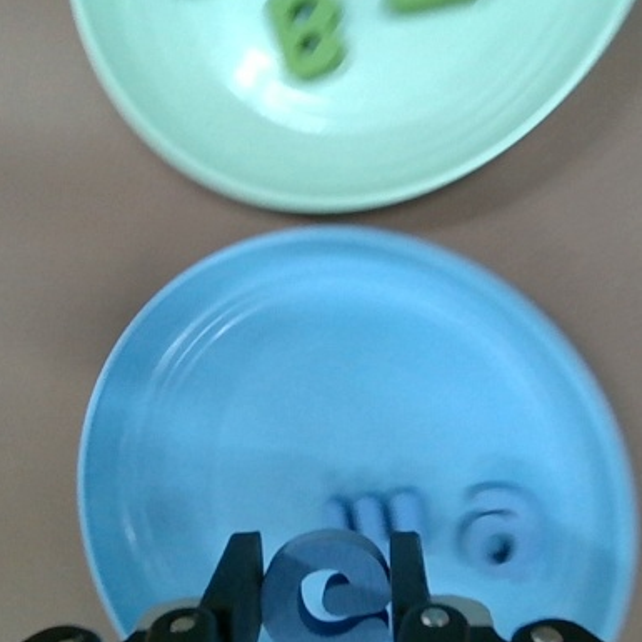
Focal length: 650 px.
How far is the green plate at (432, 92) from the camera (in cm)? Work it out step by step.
Physical size ≈ 17.2 cm
Opposite edges: (95, 69), (587, 69)
Size in the image = 587 - 95 = 492 px
Distance = focal length * physical size / size in the image = 650 * 17.2 / 492 = 22.7 cm
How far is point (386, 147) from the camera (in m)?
0.234
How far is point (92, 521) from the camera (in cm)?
25.6
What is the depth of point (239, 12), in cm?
24.9
